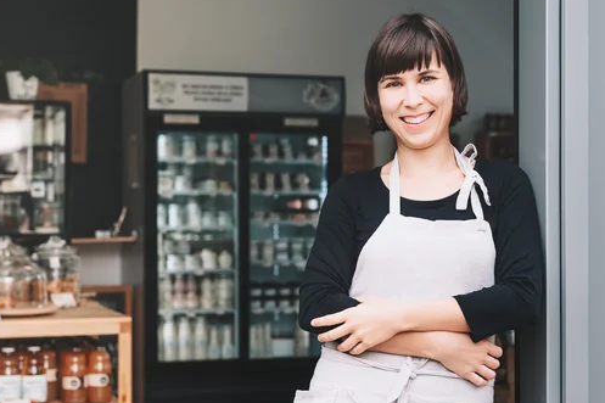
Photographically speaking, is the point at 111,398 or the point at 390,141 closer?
the point at 111,398

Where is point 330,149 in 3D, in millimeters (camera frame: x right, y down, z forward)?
(185, -346, 6786)

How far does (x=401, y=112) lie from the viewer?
7.13ft

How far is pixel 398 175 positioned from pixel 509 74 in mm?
2768

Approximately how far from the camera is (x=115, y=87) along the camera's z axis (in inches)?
238

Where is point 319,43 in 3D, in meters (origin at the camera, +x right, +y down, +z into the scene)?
(0.11, -1.06, 6.86)

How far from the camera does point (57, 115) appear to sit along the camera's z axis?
18.6 feet

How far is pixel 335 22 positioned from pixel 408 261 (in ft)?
15.7

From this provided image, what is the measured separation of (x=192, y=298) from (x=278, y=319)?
2.14ft

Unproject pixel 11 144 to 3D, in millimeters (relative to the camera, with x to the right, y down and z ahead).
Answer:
(-1588, -312, 5604)

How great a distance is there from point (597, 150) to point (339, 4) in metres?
4.43

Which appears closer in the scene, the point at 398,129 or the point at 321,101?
the point at 398,129

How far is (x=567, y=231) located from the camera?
238 cm

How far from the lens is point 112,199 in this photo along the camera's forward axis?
6.07m

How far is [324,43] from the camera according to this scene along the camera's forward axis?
6.86 m

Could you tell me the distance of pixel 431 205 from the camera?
2195 mm

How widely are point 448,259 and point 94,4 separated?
400 centimetres

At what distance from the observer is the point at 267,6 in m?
6.60

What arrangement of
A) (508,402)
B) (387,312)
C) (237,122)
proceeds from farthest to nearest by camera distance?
(237,122) > (508,402) > (387,312)

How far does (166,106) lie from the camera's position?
634cm

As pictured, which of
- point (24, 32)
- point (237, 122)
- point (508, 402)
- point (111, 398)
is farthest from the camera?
point (237, 122)

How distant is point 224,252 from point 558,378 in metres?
4.56

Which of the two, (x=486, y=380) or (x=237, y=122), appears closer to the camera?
(x=486, y=380)
